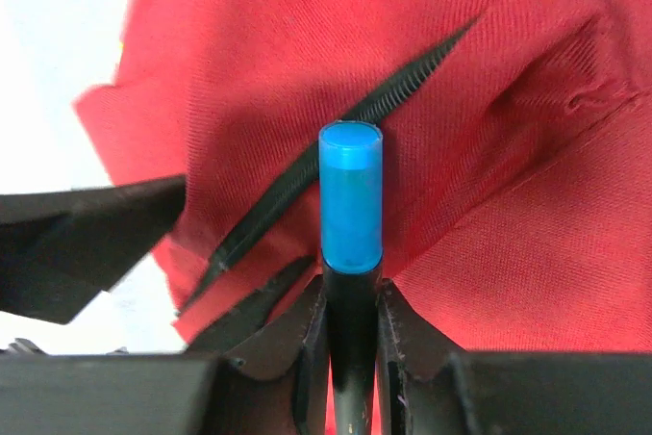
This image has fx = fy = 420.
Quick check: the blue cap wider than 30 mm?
no
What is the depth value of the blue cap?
roughly 91 mm
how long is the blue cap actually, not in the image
roughly 36 mm
